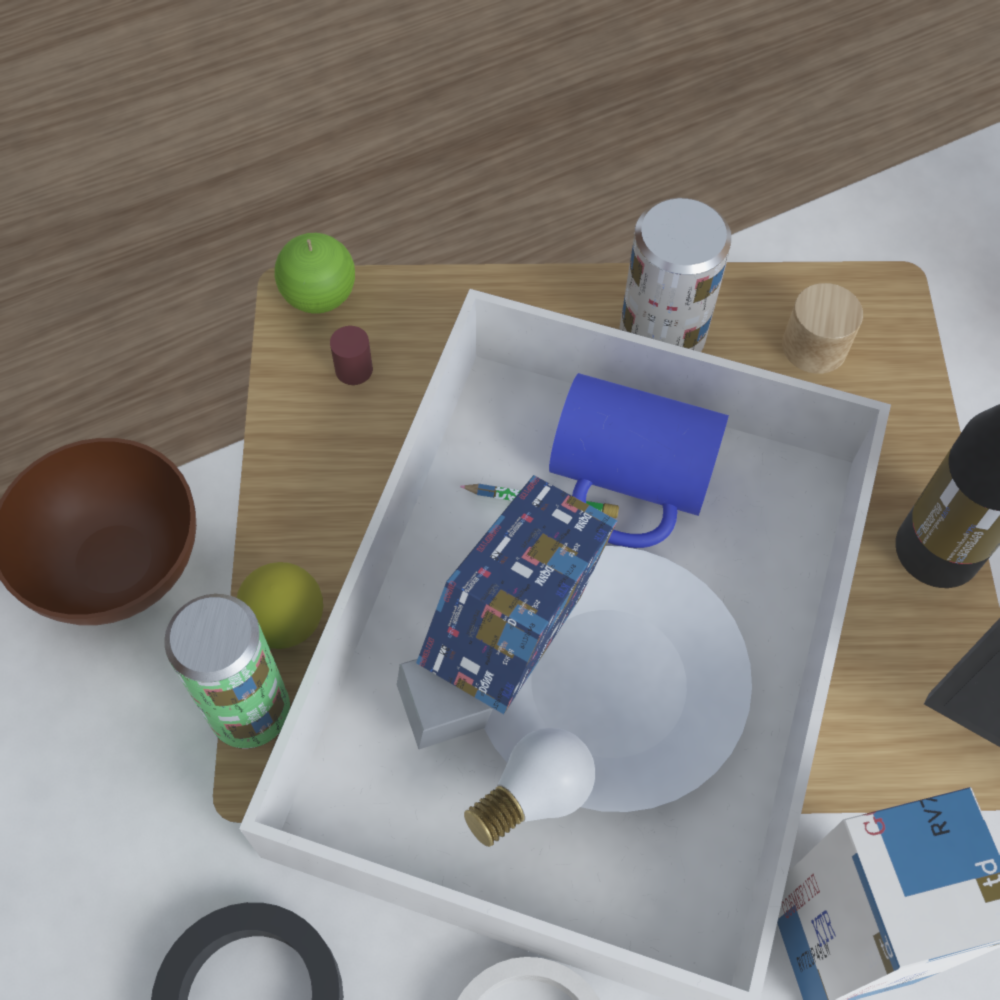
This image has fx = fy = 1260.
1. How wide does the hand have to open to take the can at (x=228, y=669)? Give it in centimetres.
5.0 centimetres
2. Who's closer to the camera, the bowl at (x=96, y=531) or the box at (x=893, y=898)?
the box
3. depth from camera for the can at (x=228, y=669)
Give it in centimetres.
69.5 centimetres
